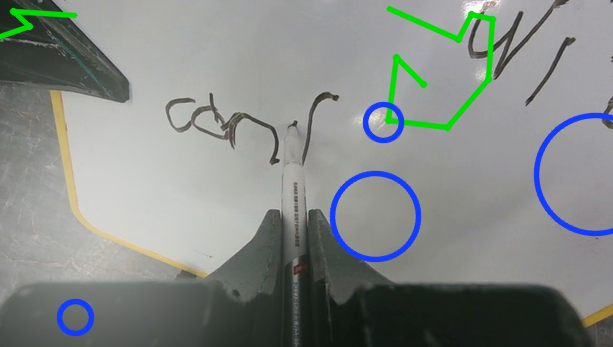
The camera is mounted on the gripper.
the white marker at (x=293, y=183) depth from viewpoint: 0.147 metres
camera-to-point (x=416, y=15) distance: 0.136 metres
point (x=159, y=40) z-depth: 0.165 metres
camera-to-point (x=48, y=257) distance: 0.288 metres
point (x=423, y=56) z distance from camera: 0.145 metres
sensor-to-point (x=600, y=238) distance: 0.180 metres
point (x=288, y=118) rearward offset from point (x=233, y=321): 0.141 metres
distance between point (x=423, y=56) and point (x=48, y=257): 0.319 metres
